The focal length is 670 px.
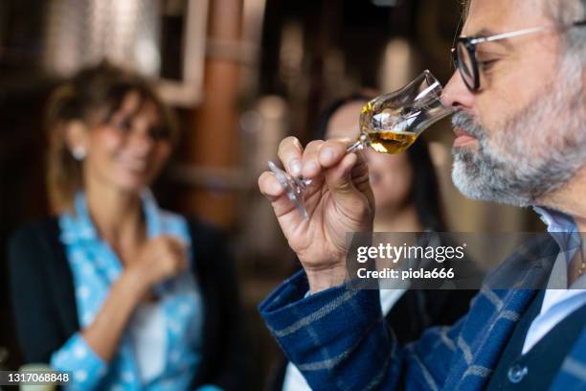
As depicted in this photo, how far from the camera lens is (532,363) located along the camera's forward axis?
727 mm

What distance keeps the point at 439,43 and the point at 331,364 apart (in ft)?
6.83

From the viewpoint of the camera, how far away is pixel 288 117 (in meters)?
5.38

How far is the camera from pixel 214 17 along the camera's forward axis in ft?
15.2

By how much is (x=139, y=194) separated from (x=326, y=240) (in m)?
1.14

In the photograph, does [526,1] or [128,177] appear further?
[128,177]

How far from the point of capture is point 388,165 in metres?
1.42

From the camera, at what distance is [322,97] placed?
15.5 ft

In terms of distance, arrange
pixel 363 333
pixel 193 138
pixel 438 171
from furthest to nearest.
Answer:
1. pixel 193 138
2. pixel 438 171
3. pixel 363 333

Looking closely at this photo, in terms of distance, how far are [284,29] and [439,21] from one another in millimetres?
2536

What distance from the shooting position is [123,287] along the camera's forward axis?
1.58m

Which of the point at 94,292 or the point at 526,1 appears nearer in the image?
the point at 526,1

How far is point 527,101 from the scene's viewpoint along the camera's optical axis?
28.5 inches

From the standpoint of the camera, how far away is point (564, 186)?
0.74 meters

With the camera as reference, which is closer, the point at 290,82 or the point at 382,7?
the point at 382,7

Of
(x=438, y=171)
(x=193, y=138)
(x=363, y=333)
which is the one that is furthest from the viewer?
(x=193, y=138)

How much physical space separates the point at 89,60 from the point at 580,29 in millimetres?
2862

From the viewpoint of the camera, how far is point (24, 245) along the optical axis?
1.67m

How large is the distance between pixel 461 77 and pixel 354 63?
4294mm

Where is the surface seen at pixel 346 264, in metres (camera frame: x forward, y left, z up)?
(0.87, -0.07, -0.09)

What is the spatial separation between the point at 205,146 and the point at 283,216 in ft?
12.8

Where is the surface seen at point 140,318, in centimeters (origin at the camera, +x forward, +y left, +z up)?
(162, 37, -30)

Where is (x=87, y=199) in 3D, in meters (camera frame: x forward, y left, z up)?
(1.84, 0.57, -0.01)
